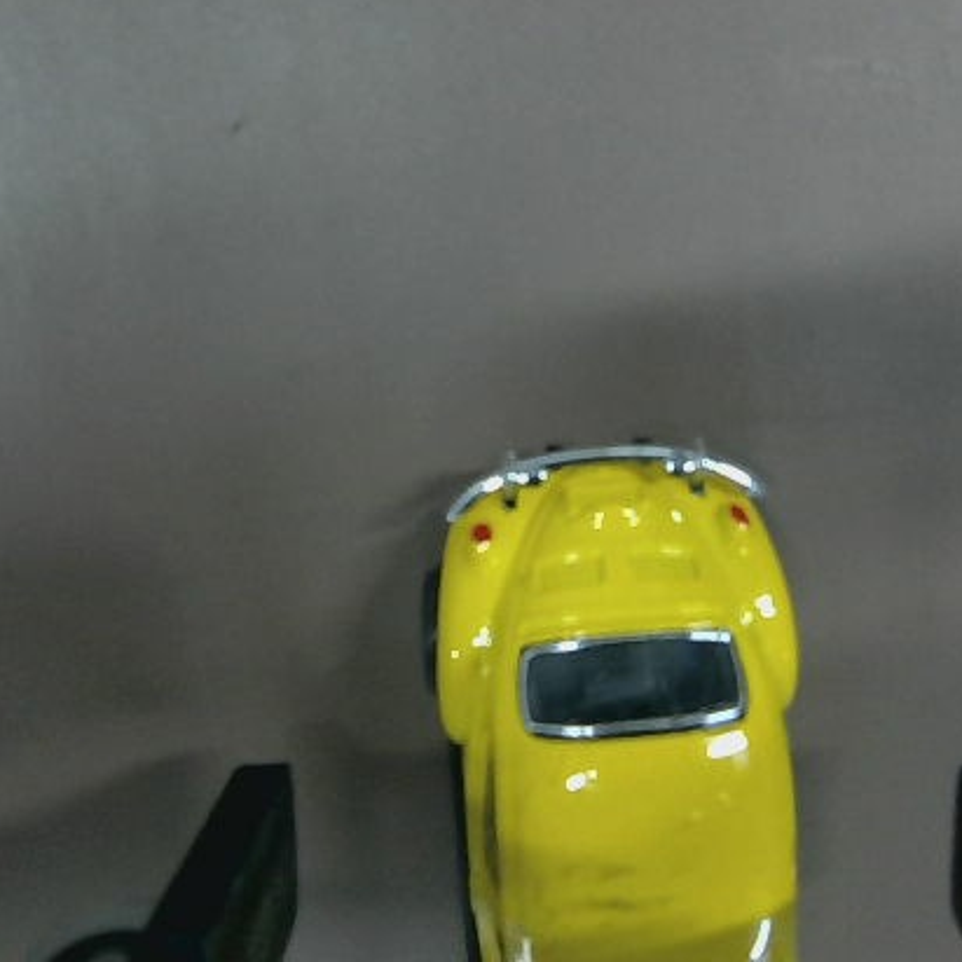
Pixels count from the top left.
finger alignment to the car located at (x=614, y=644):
left: 3 mm, then up: 34 mm
